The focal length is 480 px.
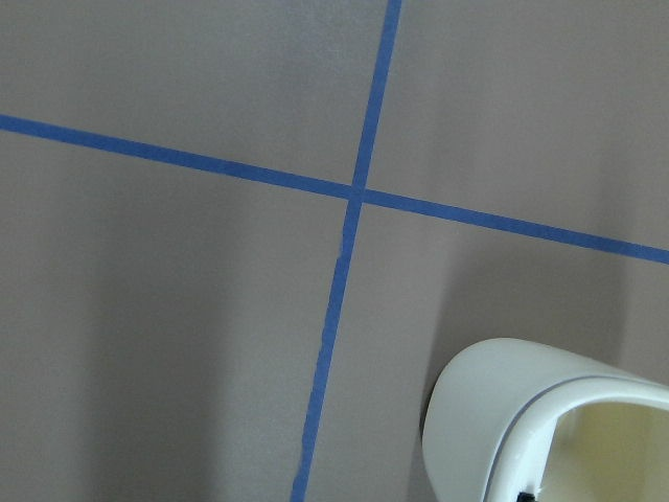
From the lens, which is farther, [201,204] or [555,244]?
[555,244]

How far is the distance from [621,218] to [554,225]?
5.3cm

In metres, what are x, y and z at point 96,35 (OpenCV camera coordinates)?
(-0.160, -0.144, 0.324)

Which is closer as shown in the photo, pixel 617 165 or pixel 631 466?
pixel 631 466

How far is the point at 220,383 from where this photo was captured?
336 millimetres

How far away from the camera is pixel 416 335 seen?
0.348 m

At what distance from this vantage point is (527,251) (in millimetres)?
354

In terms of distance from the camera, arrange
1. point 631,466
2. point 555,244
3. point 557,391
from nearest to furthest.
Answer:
point 557,391 < point 631,466 < point 555,244

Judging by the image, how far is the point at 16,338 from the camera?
1.061 ft

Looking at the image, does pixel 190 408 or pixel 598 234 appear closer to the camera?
pixel 190 408

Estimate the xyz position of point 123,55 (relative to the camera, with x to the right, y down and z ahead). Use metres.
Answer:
(-0.143, -0.130, 0.325)

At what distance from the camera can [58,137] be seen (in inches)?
12.69

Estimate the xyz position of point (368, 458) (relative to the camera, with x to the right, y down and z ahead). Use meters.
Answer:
(0.023, 0.151, 0.348)

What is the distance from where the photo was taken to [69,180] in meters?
0.324

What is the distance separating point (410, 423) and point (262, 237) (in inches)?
6.70

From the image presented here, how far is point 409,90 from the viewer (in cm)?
34.3

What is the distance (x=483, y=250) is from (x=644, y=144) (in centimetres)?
14.7

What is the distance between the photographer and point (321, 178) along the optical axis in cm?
33.9

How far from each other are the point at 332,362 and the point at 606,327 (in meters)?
0.207

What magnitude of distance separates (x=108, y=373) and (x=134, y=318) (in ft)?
0.137

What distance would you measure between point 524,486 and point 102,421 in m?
0.268

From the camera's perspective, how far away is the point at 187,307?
33.3cm

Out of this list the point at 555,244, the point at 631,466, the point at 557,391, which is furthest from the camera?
the point at 555,244
